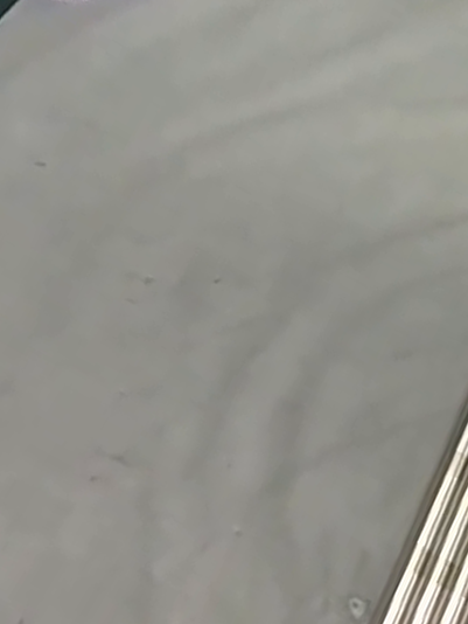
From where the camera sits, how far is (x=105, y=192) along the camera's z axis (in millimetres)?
384

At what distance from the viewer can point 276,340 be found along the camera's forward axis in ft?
1.121

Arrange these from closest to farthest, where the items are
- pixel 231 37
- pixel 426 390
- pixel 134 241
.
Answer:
pixel 426 390, pixel 134 241, pixel 231 37

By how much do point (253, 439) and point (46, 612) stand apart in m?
0.086

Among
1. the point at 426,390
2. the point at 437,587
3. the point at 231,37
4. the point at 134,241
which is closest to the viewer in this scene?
the point at 437,587

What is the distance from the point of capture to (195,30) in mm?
427

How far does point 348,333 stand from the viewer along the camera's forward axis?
34.1 cm

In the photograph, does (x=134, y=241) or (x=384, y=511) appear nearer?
(x=384, y=511)

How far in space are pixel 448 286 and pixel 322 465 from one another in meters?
0.086

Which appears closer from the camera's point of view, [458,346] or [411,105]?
[458,346]

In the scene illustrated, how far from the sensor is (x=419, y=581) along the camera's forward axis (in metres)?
0.290

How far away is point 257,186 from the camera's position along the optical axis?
1.244 ft

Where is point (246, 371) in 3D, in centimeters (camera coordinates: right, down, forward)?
(0.5, 2.1, 33.6)

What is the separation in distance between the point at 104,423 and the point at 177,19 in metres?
0.206

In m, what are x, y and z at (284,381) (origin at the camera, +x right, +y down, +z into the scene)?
(0.018, 0.025, 0.333)

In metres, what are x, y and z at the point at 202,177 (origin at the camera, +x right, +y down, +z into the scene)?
(-0.013, -0.057, 0.385)

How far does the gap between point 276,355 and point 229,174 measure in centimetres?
8.9

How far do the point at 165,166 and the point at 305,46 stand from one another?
9.1 centimetres

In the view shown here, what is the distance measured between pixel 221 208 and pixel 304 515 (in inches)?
5.20

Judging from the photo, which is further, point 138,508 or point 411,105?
point 411,105

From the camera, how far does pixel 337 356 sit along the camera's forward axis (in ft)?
1.104

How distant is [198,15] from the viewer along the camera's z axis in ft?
1.416

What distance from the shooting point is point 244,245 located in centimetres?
36.5
